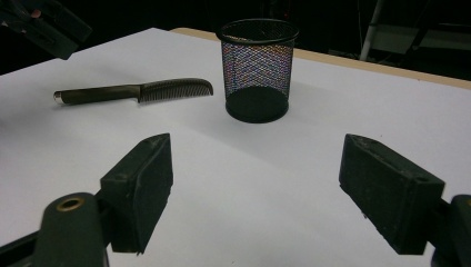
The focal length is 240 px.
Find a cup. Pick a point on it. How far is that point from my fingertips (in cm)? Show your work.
Where the fingertips would meet: at (254, 147), depth: about 11.2 cm
Cup: at (252, 91), depth: about 27.0 cm
Forward = object depth - fingertip depth = 27.0 - 11.2 = 15.8 cm
Right of the fingertips: about 1.1 cm
Down from the fingertips: about -5.2 cm
Straight-line distance = sqrt(forward^2 + right^2 + down^2) = sqrt(15.8^2 + 1.1^2 + (-5.2)^2) = 16.7 cm
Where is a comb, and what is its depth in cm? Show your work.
Position in the image: (179, 88)
Edge pixels: (56, 101), (210, 85)
Span in the image = sqrt((210 - 56)^2 + (101 - 85)^2) = 155 px
Real span: about 22.0 cm
Distance from the camera = focal length * real span / span in the image = 240 * 22.0 / 155 = 34.1 cm
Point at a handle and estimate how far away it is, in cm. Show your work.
Position in the image: (111, 92)
Edge pixels: (55, 98), (139, 91)
Span in the image = sqrt((139 - 55)^2 + (98 - 91)^2) = 84 px
Real span: about 11.6 cm
Distance from the camera = focal length * real span / span in the image = 240 * 11.6 / 84 = 33.1 cm
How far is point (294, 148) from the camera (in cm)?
26.0
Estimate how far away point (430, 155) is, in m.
0.244
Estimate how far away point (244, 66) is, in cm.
25.2
